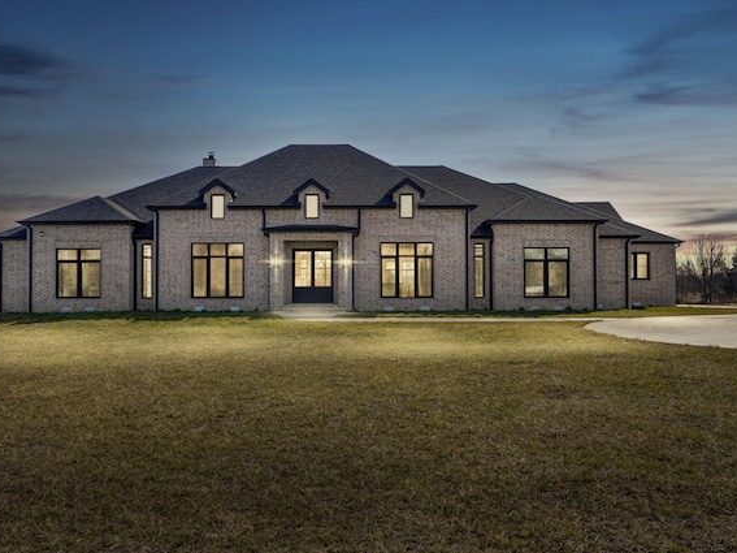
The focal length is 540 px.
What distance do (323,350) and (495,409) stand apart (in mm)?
6132

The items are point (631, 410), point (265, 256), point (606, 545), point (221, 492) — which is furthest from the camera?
point (265, 256)

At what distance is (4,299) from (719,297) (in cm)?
7256

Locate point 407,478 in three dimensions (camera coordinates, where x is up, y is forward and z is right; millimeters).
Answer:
(-2028, 5467, 391)

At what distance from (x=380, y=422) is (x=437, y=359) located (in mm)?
4796

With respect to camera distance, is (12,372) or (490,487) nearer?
(490,487)

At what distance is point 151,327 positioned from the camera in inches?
751

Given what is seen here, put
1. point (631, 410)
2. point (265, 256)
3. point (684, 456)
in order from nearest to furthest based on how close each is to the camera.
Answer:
point (684, 456)
point (631, 410)
point (265, 256)

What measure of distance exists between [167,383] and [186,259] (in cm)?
1763

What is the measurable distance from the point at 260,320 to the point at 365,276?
6910 millimetres

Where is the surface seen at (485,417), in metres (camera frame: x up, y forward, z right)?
(-1.93, 7.51, 1.61)

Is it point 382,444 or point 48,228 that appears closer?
point 382,444

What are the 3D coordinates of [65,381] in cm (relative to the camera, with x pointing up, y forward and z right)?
(-190, 966, -546)

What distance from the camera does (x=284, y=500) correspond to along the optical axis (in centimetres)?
496

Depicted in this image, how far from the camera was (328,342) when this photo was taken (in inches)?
584

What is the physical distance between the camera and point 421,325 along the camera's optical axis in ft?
63.9

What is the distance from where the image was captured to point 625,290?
28.2m

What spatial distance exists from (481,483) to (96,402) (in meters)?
5.98

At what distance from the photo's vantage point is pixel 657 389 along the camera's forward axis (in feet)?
29.7

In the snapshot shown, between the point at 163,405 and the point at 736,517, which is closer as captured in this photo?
the point at 736,517

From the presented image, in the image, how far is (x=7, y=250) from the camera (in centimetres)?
2674

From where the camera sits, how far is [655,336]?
15223 mm

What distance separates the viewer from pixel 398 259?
86.4ft
